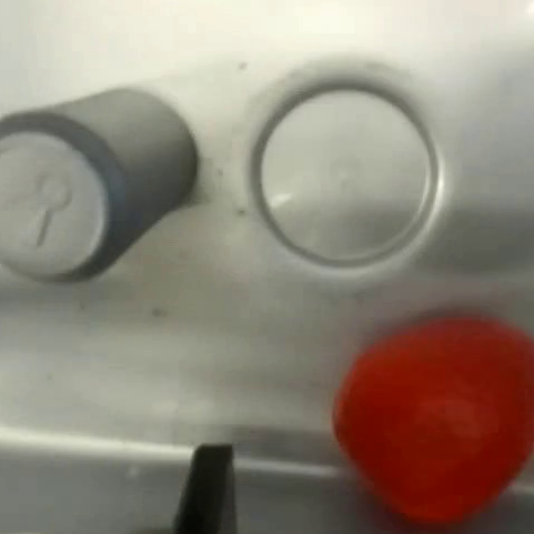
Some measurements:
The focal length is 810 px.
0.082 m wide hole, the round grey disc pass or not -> yes
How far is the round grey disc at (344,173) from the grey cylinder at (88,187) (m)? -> 0.068 m
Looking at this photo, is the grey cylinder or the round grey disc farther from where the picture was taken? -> the round grey disc
